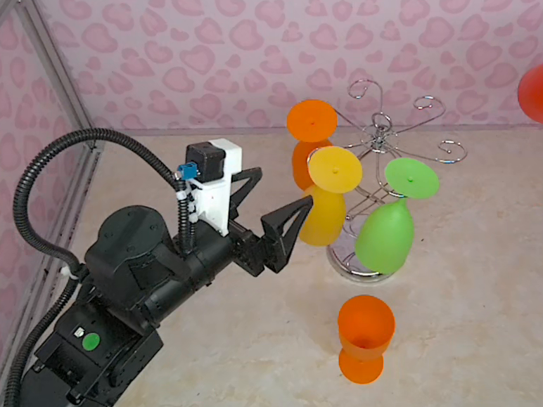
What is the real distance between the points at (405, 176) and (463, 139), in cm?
57.6
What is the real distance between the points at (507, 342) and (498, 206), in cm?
29.7
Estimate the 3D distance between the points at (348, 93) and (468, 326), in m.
0.461
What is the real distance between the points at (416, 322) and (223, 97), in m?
0.640
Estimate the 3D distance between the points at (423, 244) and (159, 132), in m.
0.668
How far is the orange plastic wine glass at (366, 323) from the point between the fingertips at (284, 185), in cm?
28.0
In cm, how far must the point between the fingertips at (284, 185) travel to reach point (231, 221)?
10.4
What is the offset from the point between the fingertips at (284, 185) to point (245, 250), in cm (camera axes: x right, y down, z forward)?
-3.5, 6.3, -8.1
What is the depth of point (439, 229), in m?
1.060
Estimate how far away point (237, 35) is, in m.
1.073
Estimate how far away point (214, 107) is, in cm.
121.1
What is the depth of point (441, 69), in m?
1.145
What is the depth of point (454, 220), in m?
1.074
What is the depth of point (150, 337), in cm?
47.3
